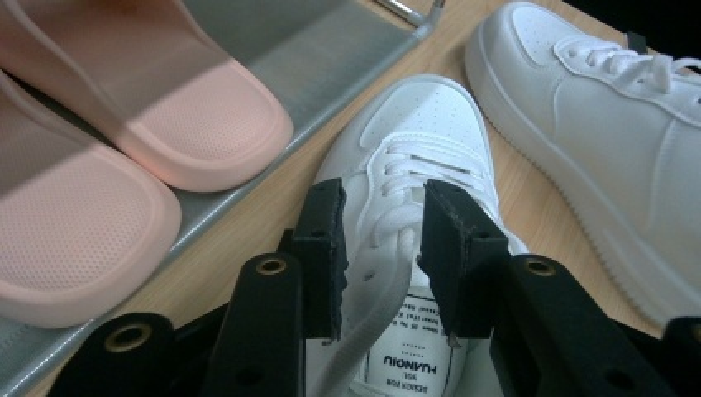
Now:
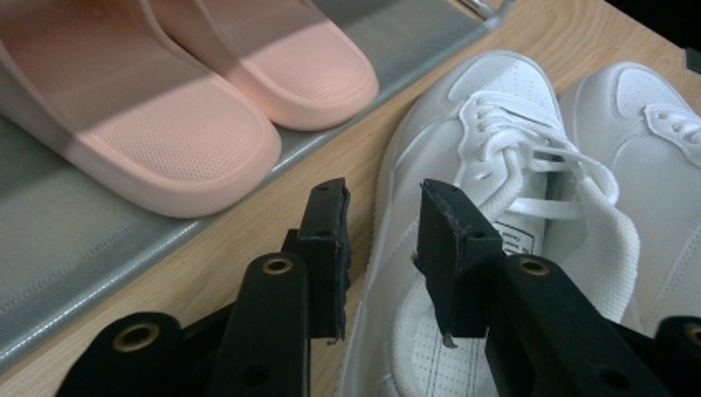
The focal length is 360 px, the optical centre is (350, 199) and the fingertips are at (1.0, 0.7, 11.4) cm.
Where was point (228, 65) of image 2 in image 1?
[115, 129]
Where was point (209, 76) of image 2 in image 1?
[89, 149]
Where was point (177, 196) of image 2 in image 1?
[52, 306]
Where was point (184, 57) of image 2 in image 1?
[59, 128]
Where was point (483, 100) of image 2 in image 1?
[394, 146]
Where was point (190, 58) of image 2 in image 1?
[68, 128]
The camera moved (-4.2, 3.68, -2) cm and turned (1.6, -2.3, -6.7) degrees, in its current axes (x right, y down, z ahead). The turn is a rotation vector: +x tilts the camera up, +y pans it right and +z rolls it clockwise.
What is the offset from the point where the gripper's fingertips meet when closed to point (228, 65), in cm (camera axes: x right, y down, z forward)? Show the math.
Match in image 1: (115, 129)
Lens distortion: small
With the camera's turn undone = (115, 129) rotated by (-1.6, 2.3, 6.7) degrees = (145, 116)
Disparity in x = 145 - 228 = -83 px
Pixels from centre = 145 - 350 = -205 px
Depth = (focal length · move right - pixels from centre · move ahead) / disparity = (360 · (-4.2) - (-205) · (-2)) / (-83) = (-1512 - 410) / (-83) = -1922 / (-83) = 23.2 cm
Right of the camera = (x - centre x) · depth / focal length = (228 - 350) · 23.2 / 360 = -7.9 cm
Down from the camera = (y - centre y) · depth / focal length = (65 - 199) · 23.2 / 360 = -8.6 cm
From the fingertips = (right, down, depth) - fingertips = (-7.9, -8.6, 23.2) - (1.0, 0.7, 11.4) = (-8.9, -9.3, 11.8) cm
Is that point where the fingertips would close? no
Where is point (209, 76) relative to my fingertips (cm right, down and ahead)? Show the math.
Match in image 1: (89, 149)
Lens distortion: small
With the camera's turn undone = (89, 149) rotated by (-1.6, 2.3, 6.7) degrees = (118, 132)
Disparity in x = 118 - 209 = -91 px
Pixels from centre = 118 - 350 = -232 px
Depth = (focal length · move right - pixels from centre · move ahead) / disparity = (360 · (-4.2) - (-232) · (-2)) / (-91) = (-1512 - 464) / (-91) = -1976 / (-91) = 21.7 cm
Right of the camera = (x - centre x) · depth / focal length = (209 - 350) · 21.7 / 360 = -8.5 cm
Down from the camera = (y - centre y) · depth / focal length = (76 - 199) · 21.7 / 360 = -7.4 cm
From the fingertips = (right, down, depth) - fingertips = (-8.5, -7.4, 21.7) - (1.0, 0.7, 11.4) = (-9.5, -8.1, 10.3) cm
Is that point where the fingertips would close? no
